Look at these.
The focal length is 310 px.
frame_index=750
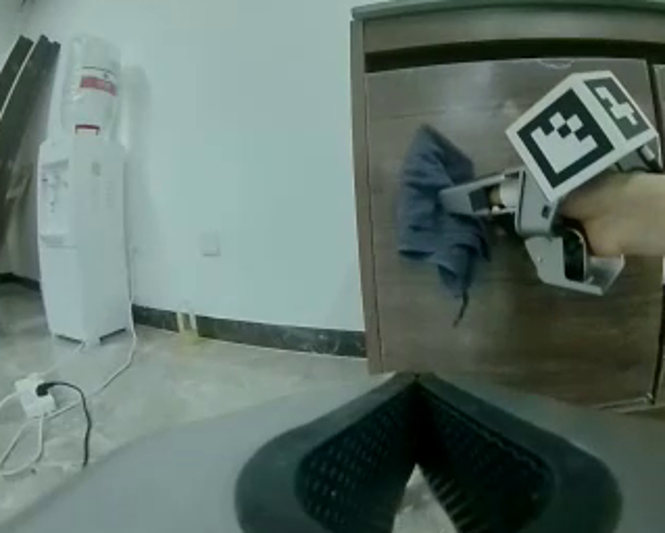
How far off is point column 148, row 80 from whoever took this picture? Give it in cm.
Approximately 120.5 centimeters.
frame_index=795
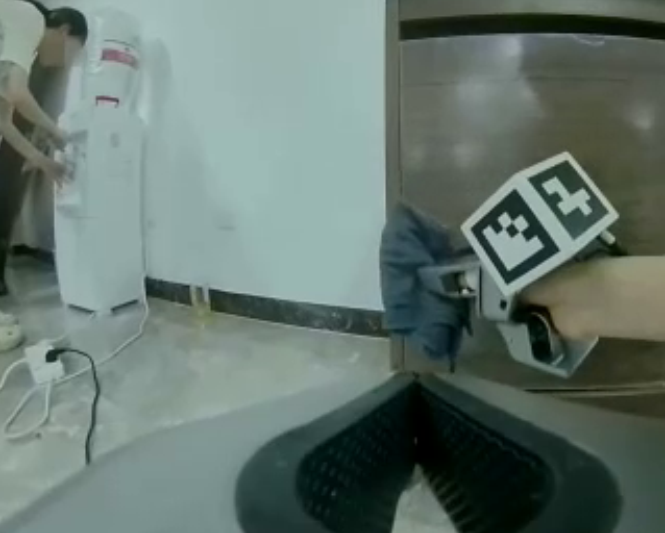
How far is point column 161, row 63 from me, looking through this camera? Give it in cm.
Approximately 120.9 centimeters.
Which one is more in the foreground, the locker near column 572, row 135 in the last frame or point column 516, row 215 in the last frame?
Should be point column 516, row 215 in the last frame.
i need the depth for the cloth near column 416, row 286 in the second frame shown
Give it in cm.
33.6 centimeters or so.
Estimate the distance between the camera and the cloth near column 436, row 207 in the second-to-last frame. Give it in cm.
30.5 centimeters from the camera.
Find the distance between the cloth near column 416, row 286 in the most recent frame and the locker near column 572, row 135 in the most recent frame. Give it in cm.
About 25.0 centimeters, straight-line.
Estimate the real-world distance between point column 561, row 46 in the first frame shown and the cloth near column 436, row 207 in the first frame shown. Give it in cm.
Approximately 25.7 centimeters.
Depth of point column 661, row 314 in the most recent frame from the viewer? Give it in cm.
That's 13.4 centimeters.
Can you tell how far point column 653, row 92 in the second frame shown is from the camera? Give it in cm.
Depth: 20.3 centimeters.
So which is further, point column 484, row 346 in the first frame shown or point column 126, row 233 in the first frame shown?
Point column 126, row 233 in the first frame shown, it's more distant.
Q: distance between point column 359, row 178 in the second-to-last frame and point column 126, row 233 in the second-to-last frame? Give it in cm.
Roughly 140.8 centimeters.
